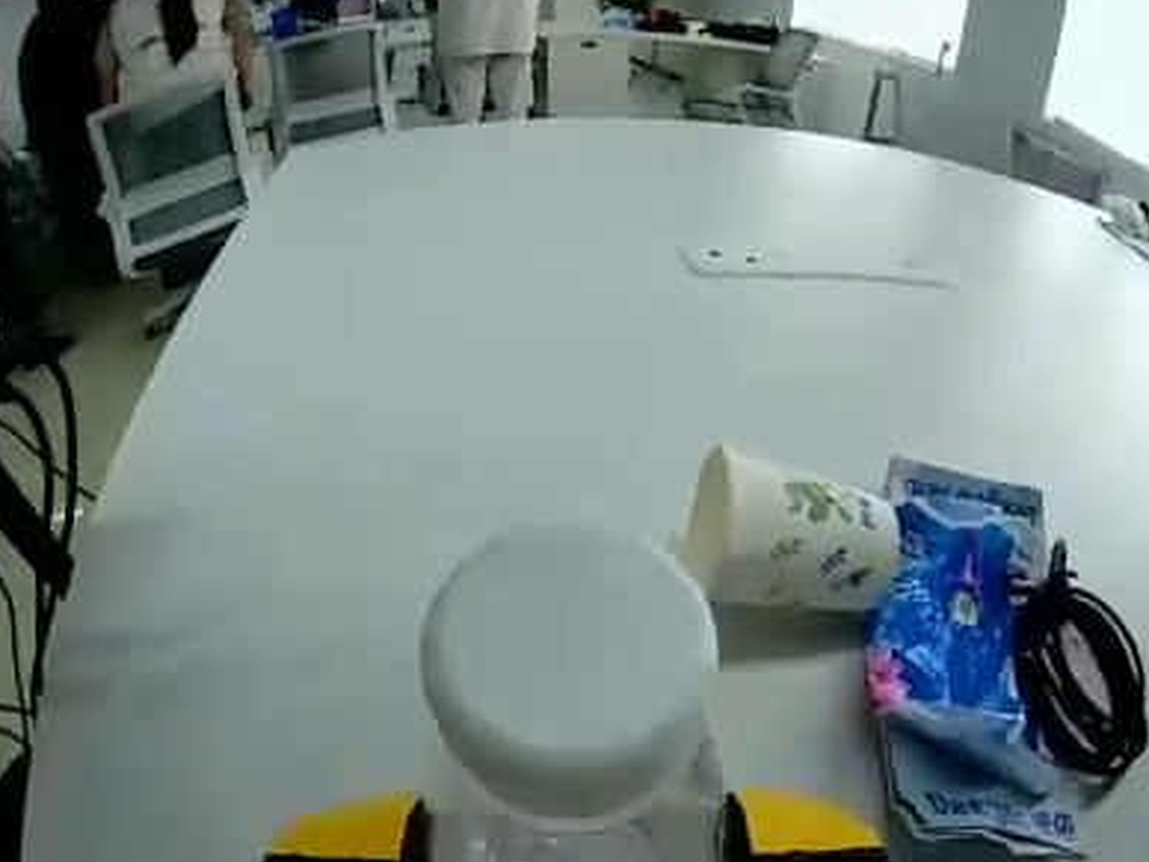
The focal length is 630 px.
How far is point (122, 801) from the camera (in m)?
0.198
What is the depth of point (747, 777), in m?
0.222
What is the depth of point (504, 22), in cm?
188.5
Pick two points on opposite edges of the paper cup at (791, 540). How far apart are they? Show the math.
Actual size: about 5.6 cm
Edges: (770, 607), (813, 474)
Size in the image = sqrt((813 - 770)^2 + (607 - 474)^2) = 140 px
